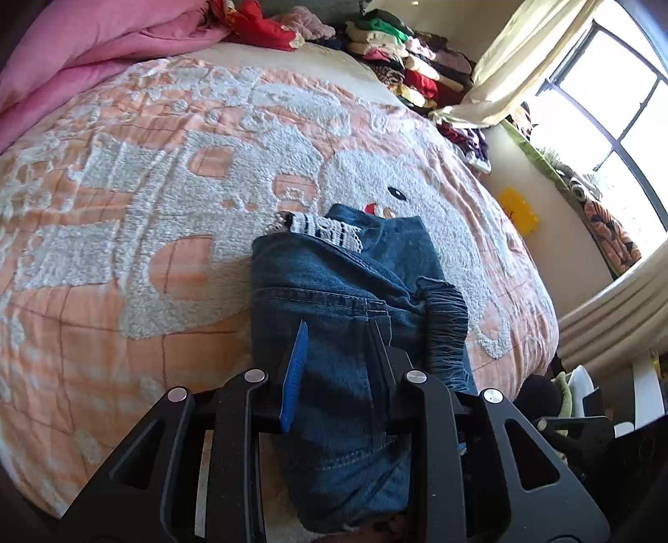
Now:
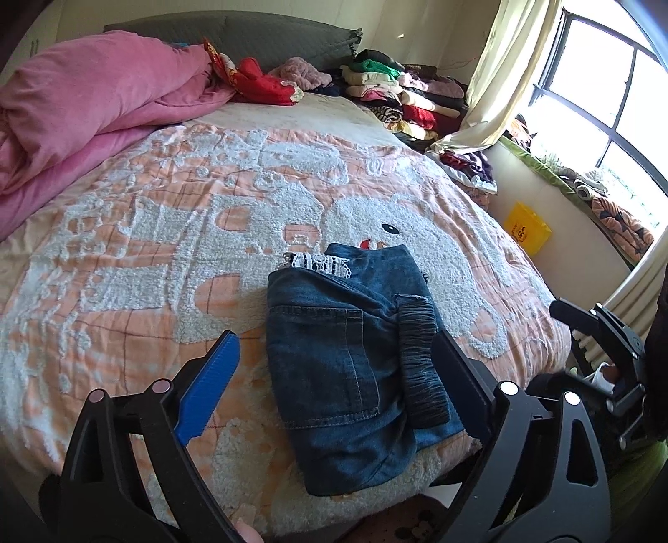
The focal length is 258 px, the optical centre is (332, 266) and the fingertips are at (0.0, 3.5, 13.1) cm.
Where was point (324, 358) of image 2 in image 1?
[338, 364]
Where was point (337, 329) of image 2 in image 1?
[356, 325]
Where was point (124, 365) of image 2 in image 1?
[62, 366]
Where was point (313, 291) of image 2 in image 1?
[320, 268]
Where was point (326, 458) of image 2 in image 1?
[331, 496]
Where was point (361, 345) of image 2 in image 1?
[381, 348]
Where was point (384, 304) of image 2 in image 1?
[405, 290]
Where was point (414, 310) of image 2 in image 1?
[445, 299]
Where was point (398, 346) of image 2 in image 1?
[425, 343]
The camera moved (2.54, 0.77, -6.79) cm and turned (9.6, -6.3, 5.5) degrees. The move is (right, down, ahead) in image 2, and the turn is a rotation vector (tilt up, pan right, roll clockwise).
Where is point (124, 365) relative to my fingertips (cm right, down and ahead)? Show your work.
In image 1: (62, 366)
Lens distortion: too large to triangulate
Depth ~ 15.2 cm
Right of the camera ~ -17.6 cm
Down from the camera ~ 8.4 cm
Offset = (right, down, depth) - fingertips = (-17.6, 8.4, 15.2) - (0.0, 3.5, 13.1) = (-17.6, 4.9, 2.1) cm
Between the fingers? no
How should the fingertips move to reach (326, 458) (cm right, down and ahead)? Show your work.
In image 1: (331, 496)
Lens distortion: too large to triangulate
Depth ~ 13.5 cm
Right of the camera ~ -0.4 cm
Down from the camera ~ 12.7 cm
Offset = (right, down, depth) - fingertips = (-0.4, 12.7, 13.5) - (0.0, 3.5, 13.1) = (-0.4, 9.2, 0.4) cm
Between the fingers? no
